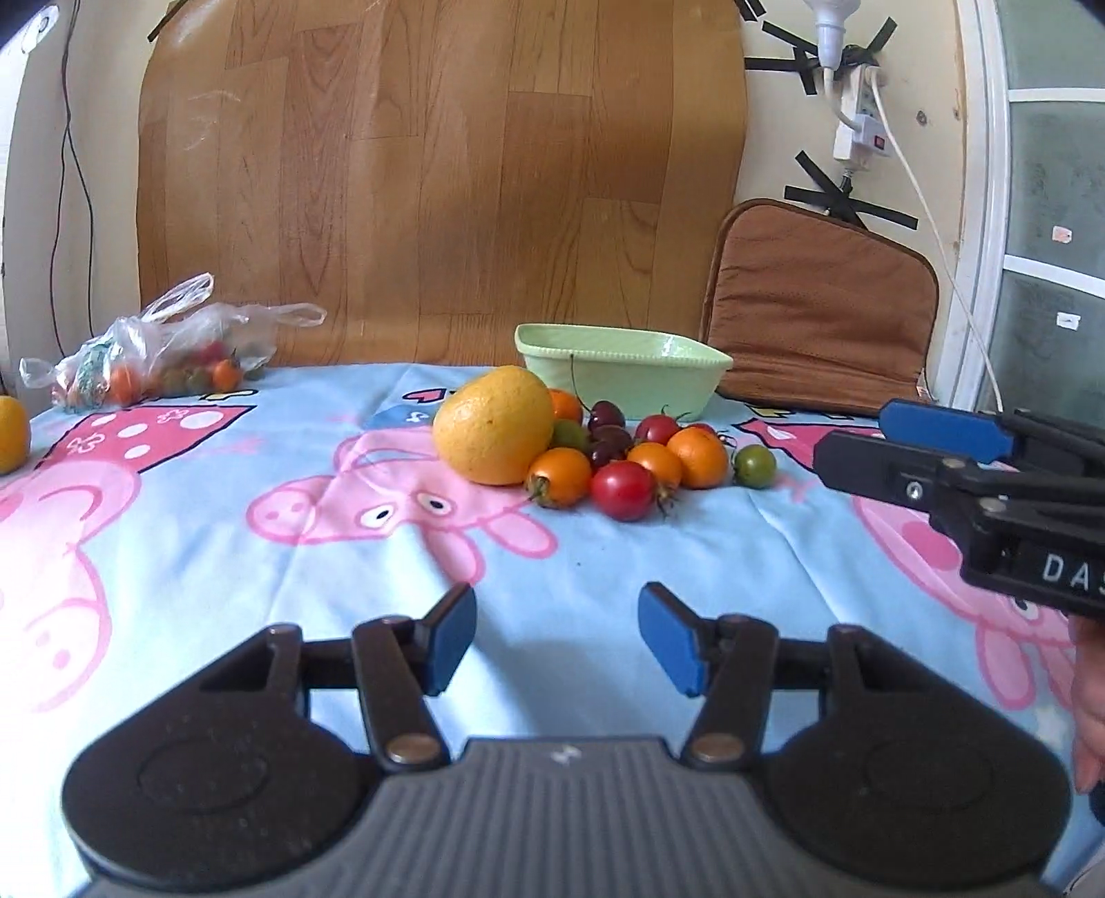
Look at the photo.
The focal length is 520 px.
- the large yellow-orange citrus width (inches): 2.1
- shallower of the cartoon-print cloth and the brown cushion: cartoon-print cloth
- est. distance the pale green basket at (621, 369) to the cartoon-print cloth at (206, 552) (inches): 11.6
